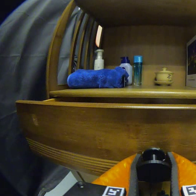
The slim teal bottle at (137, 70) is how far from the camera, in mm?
That's 493 mm.

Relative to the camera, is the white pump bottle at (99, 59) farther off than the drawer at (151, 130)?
yes

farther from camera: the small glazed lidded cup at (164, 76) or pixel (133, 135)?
The more distant is the small glazed lidded cup at (164, 76).

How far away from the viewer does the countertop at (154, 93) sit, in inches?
I'd estimate 9 in.

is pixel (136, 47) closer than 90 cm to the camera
yes

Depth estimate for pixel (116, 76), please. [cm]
I'd say 33 cm.

